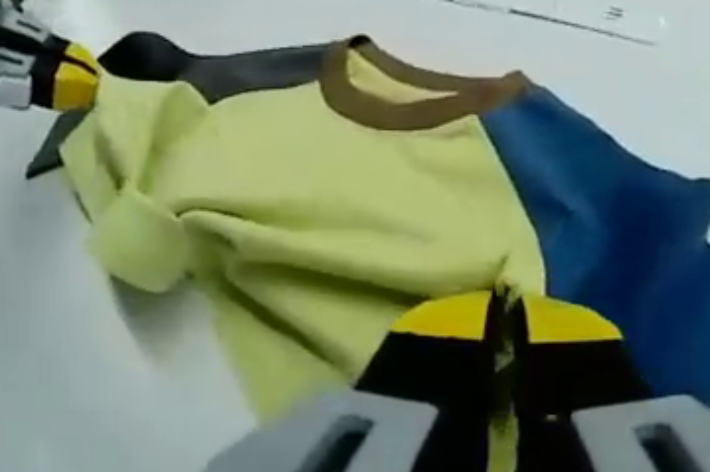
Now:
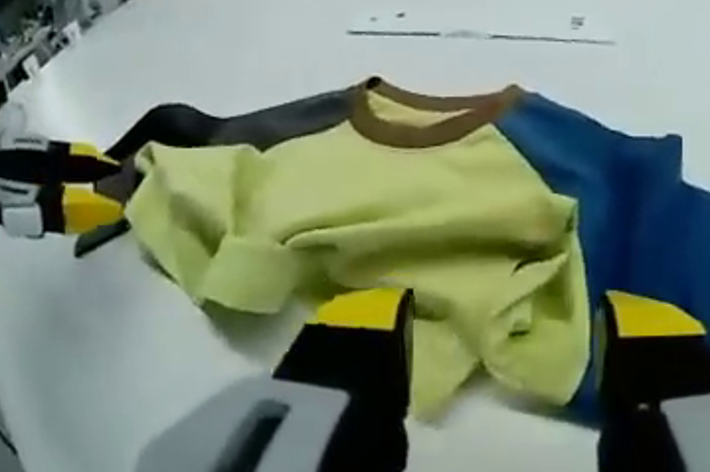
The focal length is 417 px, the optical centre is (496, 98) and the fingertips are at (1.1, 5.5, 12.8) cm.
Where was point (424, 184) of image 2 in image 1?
[375, 180]
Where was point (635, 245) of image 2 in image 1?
[636, 319]
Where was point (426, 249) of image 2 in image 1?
[340, 274]
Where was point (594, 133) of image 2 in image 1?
[603, 152]
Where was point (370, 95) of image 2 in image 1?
[351, 55]
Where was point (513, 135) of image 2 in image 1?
[498, 135]
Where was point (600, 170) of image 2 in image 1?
[597, 207]
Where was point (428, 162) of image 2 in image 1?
[388, 151]
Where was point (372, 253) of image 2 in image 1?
[263, 261]
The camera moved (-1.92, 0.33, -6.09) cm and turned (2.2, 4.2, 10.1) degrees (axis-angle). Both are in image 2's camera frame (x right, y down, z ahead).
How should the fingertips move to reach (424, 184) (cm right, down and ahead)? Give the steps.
Same point in image 1: (375, 180)
Lens distortion: small
With the camera's turn undone = (375, 180) rotated by (-2.2, -4.2, -10.1) degrees = (358, 222)
Shift in x = 358 − 424 = -66 px
Pixels from centre = 358 − 496 = -138 px
Depth = (focal length × move right − pixels from centre × move ahead) ÷ shift = (417 × (-1.92) − (-138) × (-6.09)) ÷ (-66) = (-800.64 − 840.42) ÷ (-66) = -1641.06 ÷ (-66) = 24.9 cm
Right of the camera ≈ -4.4 cm
Down from the camera ≈ 5.3 cm
Offset = (right, down, depth) − fingertips = (-4.4, 5.3, 24.9) − (1.1, 5.5, 12.8) = (-5.5, -0.2, 12.1) cm
Is that point where the fingertips would close? no
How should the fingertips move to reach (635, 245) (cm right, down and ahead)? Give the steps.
Same point in image 1: (636, 319)
Lens distortion: too large to triangulate
Depth ≈ 18.1 cm
Right of the camera ≈ 6.6 cm
Down from the camera ≈ 7.0 cm
Offset = (right, down, depth) − fingertips = (6.6, 7.0, 18.1) − (1.1, 5.5, 12.8) = (5.5, 1.5, 5.3) cm
Is that point where the fingertips would close? no
